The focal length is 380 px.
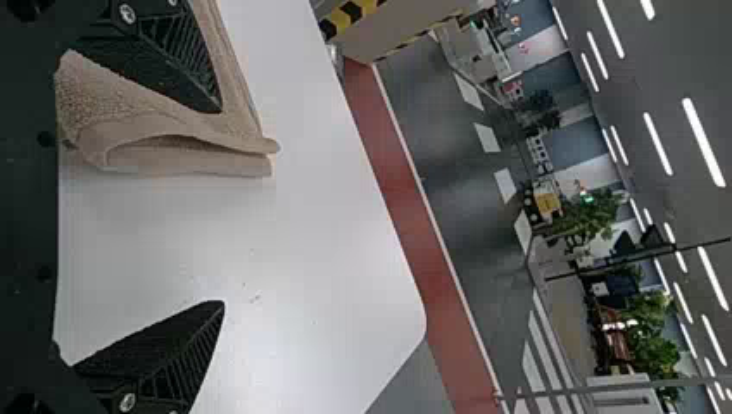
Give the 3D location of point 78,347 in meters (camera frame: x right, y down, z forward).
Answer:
(-0.145, 0.070, 0.183)

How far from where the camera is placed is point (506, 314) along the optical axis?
4056 mm

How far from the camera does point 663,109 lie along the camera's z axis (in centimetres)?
580.4

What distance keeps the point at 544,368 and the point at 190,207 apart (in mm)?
5235

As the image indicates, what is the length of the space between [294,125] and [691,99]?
6119mm

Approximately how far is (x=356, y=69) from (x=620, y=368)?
8419 millimetres

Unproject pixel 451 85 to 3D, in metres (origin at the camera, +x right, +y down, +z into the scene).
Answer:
(1.297, -1.955, 6.083)

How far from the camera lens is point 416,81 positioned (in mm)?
4327

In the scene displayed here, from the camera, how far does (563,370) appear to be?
5454mm

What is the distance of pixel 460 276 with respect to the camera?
3.25 m

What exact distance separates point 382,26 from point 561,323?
6.25 metres

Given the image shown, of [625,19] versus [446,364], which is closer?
[446,364]

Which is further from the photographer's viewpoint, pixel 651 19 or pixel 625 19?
pixel 625 19

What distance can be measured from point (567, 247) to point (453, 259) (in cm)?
654.4

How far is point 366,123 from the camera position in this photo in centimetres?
271.8

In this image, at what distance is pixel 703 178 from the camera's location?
212.28 inches

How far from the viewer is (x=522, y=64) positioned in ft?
39.80

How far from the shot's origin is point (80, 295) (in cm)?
19.2

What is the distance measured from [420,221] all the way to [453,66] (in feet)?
15.05

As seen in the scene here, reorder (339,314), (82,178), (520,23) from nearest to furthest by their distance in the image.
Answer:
1. (82,178)
2. (339,314)
3. (520,23)

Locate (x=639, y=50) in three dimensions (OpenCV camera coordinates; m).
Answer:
(4.154, -2.400, 5.755)

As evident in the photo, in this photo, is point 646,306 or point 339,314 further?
point 646,306

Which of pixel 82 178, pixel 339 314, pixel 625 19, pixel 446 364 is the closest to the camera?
pixel 82 178
